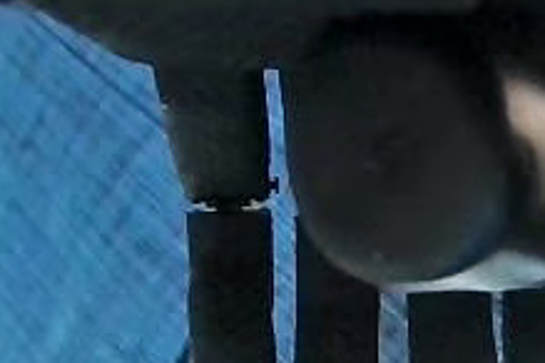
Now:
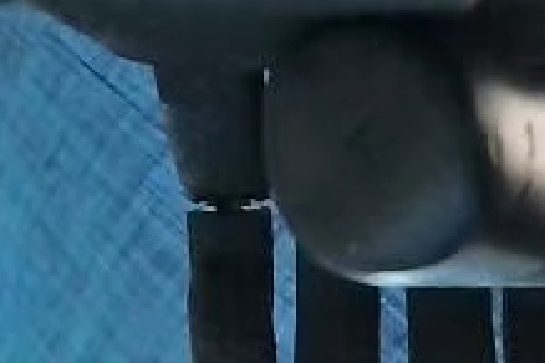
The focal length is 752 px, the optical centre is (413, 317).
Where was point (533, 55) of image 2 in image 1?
on the gripper
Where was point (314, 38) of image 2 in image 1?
on the gripper
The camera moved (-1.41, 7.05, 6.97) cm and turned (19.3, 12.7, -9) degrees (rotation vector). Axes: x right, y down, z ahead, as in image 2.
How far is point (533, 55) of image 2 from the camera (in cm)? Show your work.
Same point in image 1: it moves with the camera, so can't triangulate
Depth: about 7.9 cm
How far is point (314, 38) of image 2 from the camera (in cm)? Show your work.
Same point in image 1: it moves with the camera, so can't triangulate
Depth: about 7.3 cm
